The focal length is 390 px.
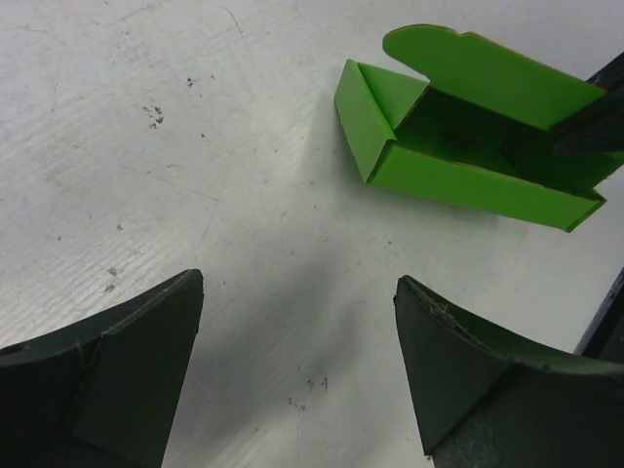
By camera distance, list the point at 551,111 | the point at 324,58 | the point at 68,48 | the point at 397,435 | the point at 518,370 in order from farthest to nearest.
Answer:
the point at 324,58, the point at 397,435, the point at 68,48, the point at 551,111, the point at 518,370

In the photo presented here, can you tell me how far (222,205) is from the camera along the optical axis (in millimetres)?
185

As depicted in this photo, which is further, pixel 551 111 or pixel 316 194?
pixel 316 194

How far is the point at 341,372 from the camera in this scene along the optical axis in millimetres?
191

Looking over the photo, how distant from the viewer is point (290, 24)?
0.716ft

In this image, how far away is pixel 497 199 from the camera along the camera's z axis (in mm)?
179

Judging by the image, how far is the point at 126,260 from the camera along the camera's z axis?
166 mm

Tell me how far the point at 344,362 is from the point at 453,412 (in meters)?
0.11

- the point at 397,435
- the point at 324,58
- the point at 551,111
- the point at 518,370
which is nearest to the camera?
the point at 518,370

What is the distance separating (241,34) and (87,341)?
0.18m

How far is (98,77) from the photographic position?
0.575 ft

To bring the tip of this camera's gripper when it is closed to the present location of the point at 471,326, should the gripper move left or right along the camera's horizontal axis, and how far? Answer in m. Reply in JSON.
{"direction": "right", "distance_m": 0.044}

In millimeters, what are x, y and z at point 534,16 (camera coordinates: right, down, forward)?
(180, -178, 303)

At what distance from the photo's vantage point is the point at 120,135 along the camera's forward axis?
0.571 ft

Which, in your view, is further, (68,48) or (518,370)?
(68,48)

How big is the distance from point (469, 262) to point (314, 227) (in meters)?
0.10

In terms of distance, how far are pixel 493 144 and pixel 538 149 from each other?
30 millimetres

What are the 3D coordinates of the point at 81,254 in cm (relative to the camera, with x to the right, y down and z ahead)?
(-9.6, 0.7, 16.0)

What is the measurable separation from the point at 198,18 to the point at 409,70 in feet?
0.43

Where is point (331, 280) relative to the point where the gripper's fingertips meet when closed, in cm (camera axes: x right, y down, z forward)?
(1.6, 0.4, 4.9)

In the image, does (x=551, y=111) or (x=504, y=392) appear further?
(x=551, y=111)

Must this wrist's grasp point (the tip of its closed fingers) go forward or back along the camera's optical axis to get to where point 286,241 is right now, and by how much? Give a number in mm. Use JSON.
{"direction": "forward", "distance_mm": 44}

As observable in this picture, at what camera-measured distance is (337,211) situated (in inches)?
8.15

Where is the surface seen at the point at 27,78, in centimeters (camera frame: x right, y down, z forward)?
(-12.3, -7.0, 16.5)

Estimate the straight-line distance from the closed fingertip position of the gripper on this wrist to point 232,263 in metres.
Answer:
0.04

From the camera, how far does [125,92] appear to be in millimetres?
178

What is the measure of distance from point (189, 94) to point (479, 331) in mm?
169
